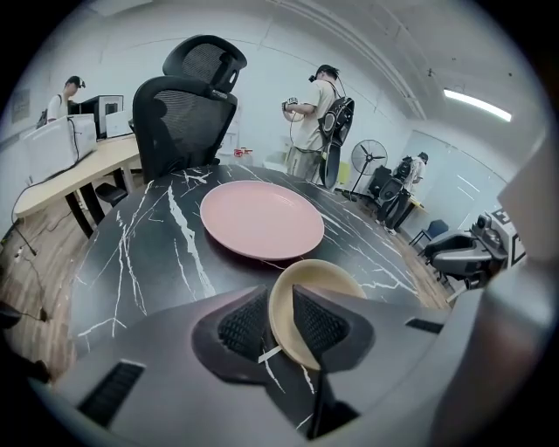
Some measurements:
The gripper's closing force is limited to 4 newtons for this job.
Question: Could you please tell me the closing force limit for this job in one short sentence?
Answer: The closing force limit is 4 newtons.

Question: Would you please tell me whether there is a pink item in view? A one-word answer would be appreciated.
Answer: Yes

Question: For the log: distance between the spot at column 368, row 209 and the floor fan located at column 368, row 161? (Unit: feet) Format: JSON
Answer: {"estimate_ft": 3.7}

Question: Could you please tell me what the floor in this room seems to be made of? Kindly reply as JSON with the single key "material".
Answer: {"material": "wood or wood-look planks"}

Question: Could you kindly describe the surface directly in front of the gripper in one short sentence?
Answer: It is a dark tabletop with white marble-like veins.

